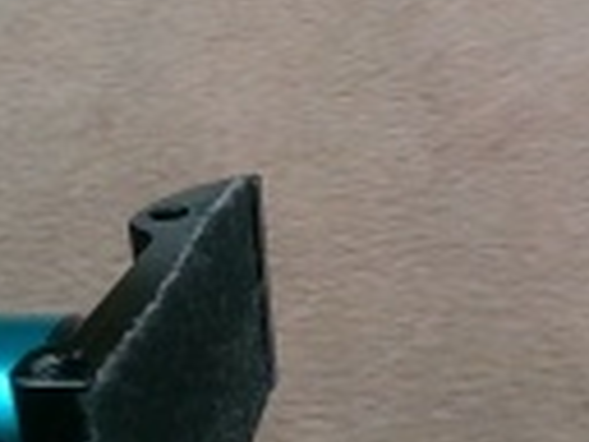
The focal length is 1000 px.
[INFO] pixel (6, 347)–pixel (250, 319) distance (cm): 2.8
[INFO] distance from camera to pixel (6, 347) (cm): 8.0
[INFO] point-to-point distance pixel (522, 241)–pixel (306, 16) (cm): 8.3
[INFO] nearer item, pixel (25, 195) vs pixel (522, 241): pixel (522, 241)
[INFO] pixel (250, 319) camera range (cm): 10.2
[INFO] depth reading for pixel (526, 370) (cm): 18.3
